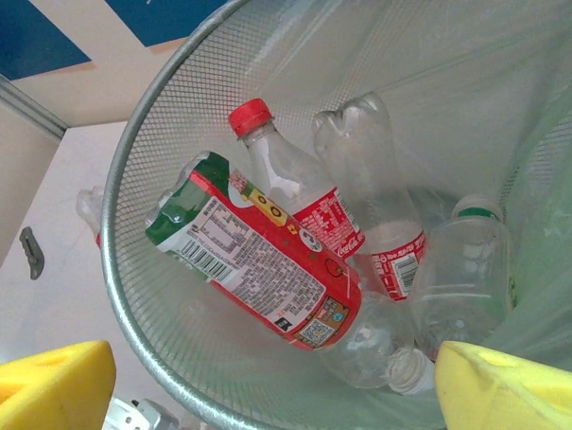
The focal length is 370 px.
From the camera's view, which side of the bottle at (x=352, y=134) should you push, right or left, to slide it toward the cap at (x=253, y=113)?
right

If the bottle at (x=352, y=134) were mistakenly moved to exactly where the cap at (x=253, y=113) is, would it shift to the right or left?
left

